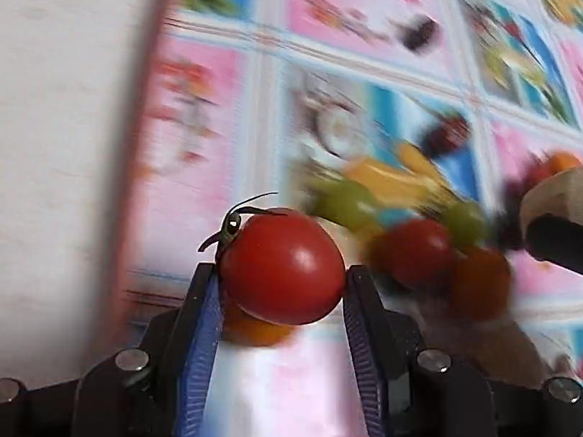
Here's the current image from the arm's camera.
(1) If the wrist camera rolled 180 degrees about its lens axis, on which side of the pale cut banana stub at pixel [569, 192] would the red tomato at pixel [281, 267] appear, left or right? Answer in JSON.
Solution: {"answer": "right"}
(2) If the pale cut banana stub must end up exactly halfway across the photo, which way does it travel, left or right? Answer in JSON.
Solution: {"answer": "left"}
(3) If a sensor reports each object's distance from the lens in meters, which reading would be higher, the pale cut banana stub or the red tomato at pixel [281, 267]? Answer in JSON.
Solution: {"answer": "the pale cut banana stub"}
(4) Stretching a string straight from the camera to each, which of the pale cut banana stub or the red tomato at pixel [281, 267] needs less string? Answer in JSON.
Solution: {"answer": "the red tomato"}
